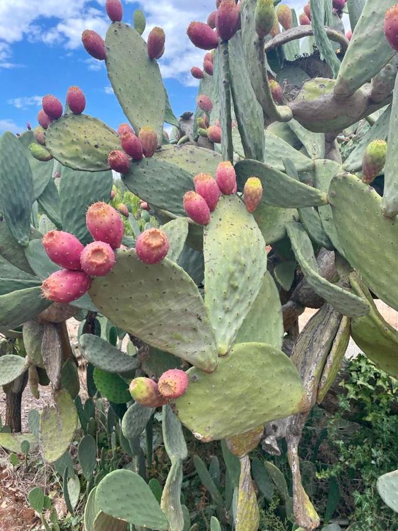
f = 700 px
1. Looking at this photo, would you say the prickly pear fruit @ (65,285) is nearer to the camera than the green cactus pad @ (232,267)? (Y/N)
Y
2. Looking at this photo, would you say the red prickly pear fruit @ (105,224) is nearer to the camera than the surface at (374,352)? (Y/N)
Y
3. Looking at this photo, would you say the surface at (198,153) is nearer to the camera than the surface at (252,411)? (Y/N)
N
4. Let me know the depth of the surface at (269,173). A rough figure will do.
around 1.4 m
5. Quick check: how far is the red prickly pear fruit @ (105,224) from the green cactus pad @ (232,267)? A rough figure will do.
around 0.3 m
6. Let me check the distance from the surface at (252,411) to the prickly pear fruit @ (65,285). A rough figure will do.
around 0.5 m
